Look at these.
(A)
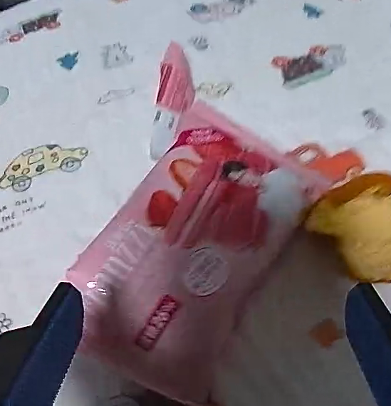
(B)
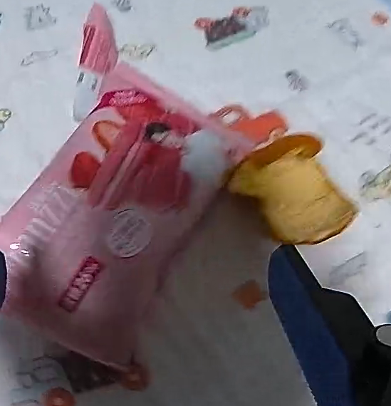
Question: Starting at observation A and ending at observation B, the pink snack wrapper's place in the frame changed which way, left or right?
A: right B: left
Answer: B

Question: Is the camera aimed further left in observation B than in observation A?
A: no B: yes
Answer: A

